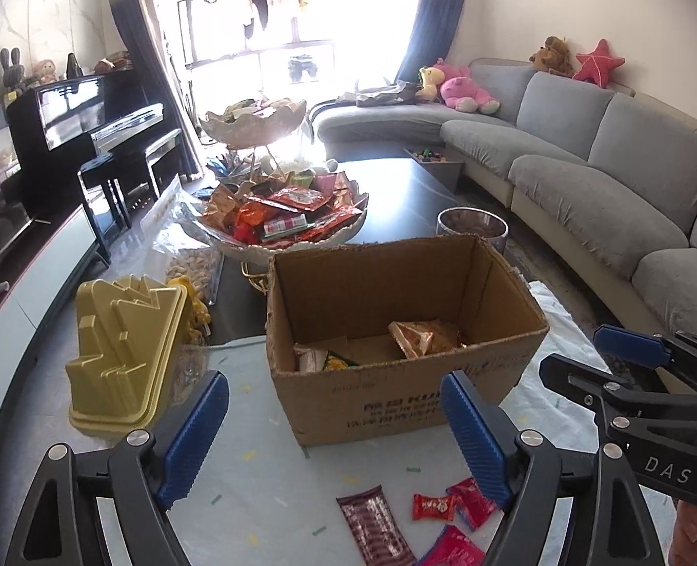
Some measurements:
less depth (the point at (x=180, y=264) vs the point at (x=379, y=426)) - The point at (x=379, y=426)
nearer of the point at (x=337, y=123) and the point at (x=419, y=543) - The point at (x=419, y=543)
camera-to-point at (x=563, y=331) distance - 39.9 centimeters
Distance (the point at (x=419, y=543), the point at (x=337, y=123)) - 187.3 centimeters
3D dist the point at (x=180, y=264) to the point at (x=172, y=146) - 199.4 centimeters
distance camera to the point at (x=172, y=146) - 186.1 centimeters
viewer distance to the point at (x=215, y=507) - 24.1 centimeters
